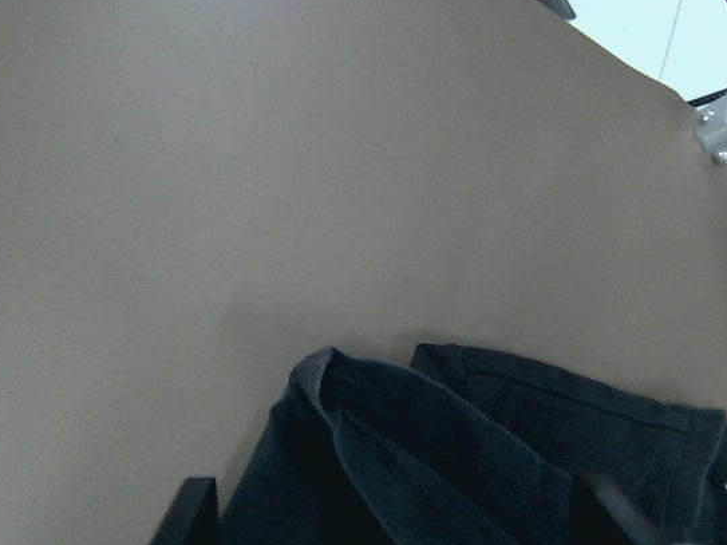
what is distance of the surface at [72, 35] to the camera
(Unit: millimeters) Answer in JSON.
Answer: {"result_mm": 230}
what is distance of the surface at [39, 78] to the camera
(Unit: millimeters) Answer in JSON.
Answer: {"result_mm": 222}
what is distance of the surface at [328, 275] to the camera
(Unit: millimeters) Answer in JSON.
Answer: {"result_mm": 245}
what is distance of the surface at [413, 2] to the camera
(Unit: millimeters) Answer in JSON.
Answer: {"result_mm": 294}
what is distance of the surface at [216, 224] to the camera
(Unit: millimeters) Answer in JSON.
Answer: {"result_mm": 233}
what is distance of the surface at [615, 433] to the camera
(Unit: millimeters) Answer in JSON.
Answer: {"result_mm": 270}
